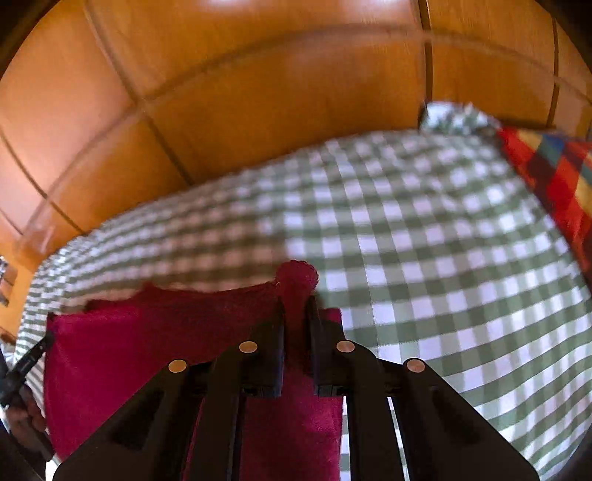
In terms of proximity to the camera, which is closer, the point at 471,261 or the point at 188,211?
the point at 471,261

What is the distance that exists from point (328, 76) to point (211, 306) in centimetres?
27.1

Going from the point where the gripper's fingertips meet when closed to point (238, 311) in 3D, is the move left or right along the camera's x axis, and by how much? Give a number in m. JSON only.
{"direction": "left", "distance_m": 0.043}

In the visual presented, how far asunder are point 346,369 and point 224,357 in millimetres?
44

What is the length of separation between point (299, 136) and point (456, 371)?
30.5cm

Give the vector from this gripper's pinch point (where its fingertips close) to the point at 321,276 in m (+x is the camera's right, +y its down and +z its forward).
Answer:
(0.017, -0.015, 0.039)

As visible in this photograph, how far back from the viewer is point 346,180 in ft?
0.696

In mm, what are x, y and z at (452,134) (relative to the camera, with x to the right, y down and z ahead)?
(212, -153, 229)

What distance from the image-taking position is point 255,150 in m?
0.295

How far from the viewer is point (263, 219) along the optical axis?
21.3cm

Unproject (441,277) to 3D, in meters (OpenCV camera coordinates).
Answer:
(0.106, 0.022, 0.143)

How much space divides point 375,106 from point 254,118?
0.157 metres

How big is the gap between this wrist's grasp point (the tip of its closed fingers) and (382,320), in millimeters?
58

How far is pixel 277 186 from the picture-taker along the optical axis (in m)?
0.235

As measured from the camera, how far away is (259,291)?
16.6cm

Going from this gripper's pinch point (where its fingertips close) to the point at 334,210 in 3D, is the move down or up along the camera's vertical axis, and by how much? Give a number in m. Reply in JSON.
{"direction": "up", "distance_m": 0.069}

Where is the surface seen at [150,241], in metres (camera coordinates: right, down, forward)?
(-0.186, -0.008, 0.250)

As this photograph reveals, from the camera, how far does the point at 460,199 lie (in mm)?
169

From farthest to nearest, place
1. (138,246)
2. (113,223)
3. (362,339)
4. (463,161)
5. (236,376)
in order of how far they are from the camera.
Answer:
(113,223) > (138,246) > (463,161) > (362,339) > (236,376)

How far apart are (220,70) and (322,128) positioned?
0.152 m

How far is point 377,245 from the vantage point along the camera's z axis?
17.1 centimetres

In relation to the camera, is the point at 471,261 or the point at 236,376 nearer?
the point at 236,376

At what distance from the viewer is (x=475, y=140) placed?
0.673ft

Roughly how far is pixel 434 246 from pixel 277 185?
16.5 cm

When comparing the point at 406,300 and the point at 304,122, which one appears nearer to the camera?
the point at 406,300

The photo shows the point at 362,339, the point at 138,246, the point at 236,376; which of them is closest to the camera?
the point at 236,376

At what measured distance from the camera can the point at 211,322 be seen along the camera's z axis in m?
0.156
